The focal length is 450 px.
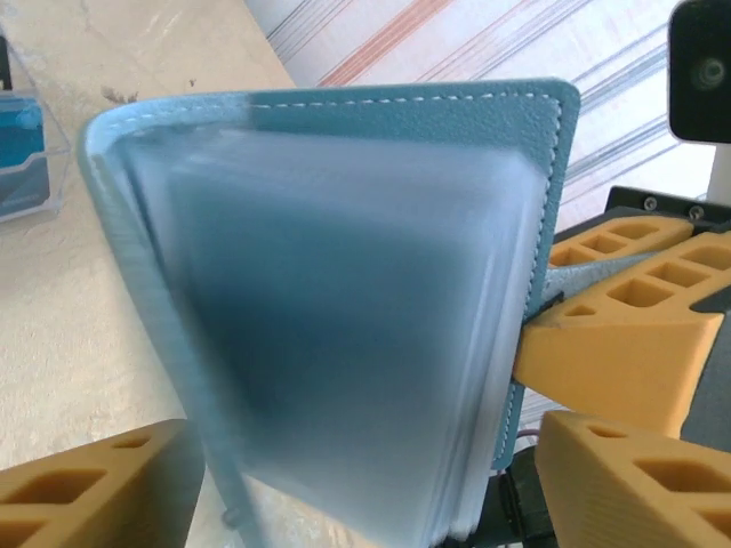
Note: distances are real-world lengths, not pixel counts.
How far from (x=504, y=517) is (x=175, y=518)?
1.377 ft

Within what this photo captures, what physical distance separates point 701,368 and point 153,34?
0.497 metres

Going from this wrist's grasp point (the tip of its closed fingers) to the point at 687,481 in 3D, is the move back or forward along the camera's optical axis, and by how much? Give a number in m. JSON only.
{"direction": "back", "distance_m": 0.024}

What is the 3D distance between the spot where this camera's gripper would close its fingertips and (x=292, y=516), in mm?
266

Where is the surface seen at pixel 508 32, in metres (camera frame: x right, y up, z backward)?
(0.197, 0.318, -0.588)

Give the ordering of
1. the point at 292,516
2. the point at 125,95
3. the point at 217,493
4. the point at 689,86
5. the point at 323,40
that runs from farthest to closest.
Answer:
1. the point at 323,40
2. the point at 125,95
3. the point at 292,516
4. the point at 217,493
5. the point at 689,86

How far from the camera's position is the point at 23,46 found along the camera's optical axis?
0.305 meters

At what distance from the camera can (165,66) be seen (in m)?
0.418

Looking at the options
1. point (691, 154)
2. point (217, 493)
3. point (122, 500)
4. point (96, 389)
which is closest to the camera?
point (122, 500)

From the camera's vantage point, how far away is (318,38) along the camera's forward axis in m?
0.672

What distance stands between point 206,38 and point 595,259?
0.515 meters

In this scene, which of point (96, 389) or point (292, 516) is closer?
point (96, 389)

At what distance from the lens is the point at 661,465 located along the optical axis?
0.071 m

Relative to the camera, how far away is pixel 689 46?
141mm

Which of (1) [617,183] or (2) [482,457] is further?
(1) [617,183]

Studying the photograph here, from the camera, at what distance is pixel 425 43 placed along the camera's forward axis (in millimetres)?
626

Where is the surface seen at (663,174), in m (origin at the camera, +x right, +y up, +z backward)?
(0.400, 0.128, -0.583)

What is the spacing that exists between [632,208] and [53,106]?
0.353 meters

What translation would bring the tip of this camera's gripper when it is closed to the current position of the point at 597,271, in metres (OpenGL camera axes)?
(0.061, 0.034, -0.021)

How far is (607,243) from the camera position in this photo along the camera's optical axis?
133 millimetres

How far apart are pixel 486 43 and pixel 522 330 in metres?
0.609

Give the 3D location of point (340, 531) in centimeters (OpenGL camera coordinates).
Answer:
(-1.6, -20.3, -34.4)

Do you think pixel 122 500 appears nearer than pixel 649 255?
Yes

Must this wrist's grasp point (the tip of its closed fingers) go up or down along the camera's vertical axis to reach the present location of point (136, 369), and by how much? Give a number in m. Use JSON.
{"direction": "down", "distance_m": 0.026}

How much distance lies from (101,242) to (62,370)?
0.089 metres

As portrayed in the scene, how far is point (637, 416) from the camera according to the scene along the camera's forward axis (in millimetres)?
99

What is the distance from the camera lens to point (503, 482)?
0.429m
